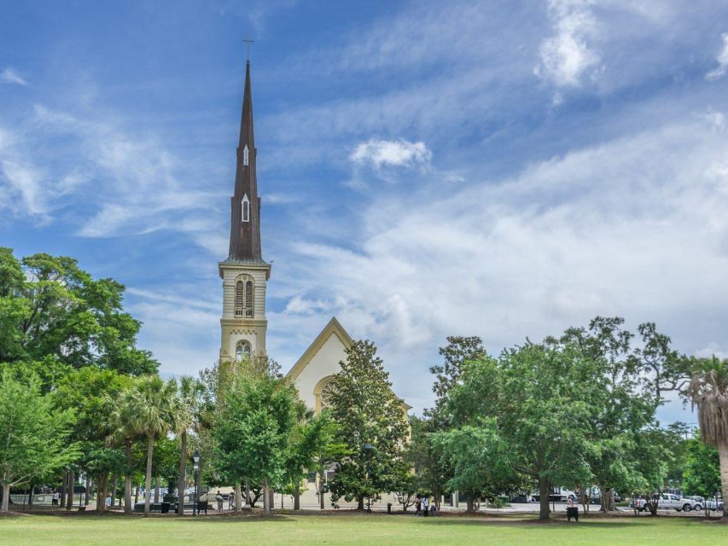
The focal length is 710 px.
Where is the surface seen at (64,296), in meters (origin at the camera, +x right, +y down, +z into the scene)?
(-18.50, 1.45, 43.88)

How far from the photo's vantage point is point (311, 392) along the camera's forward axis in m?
59.7

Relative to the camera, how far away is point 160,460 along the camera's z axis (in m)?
42.0

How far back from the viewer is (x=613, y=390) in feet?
120

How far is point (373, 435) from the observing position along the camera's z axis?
44.4 meters

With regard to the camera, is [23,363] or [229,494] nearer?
[23,363]

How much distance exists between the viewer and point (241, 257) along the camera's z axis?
234 ft

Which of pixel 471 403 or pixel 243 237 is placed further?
pixel 243 237

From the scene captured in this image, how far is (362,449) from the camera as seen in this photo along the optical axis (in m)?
43.8

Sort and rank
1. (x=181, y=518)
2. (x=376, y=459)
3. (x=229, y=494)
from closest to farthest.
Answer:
(x=181, y=518)
(x=376, y=459)
(x=229, y=494)

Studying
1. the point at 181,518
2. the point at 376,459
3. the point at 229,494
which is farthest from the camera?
the point at 229,494

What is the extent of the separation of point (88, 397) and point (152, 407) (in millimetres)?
6171

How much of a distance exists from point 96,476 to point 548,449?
25.2m

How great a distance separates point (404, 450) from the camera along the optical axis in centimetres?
4619

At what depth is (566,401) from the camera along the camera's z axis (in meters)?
34.3

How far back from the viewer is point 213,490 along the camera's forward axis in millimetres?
77274

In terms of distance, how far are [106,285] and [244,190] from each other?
91.6 ft

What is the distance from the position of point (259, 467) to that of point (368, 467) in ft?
35.5

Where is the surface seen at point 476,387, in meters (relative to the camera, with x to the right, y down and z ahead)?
(5.98, 6.10, 37.94)

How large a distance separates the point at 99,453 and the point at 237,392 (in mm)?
8141

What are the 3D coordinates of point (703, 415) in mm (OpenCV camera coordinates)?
(17091, 7196, 36083)

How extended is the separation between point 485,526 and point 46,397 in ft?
73.2

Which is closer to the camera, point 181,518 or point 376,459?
point 181,518
